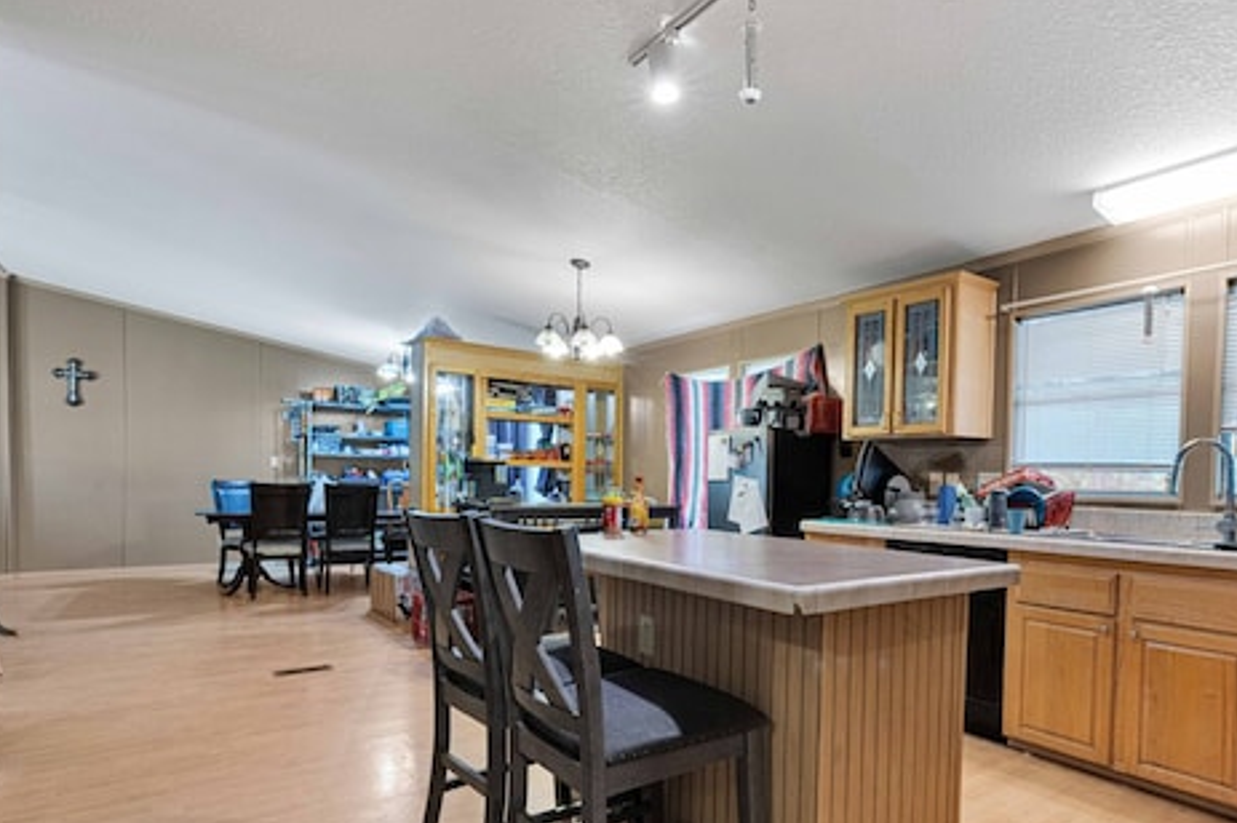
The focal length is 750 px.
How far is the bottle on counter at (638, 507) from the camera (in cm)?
268.8
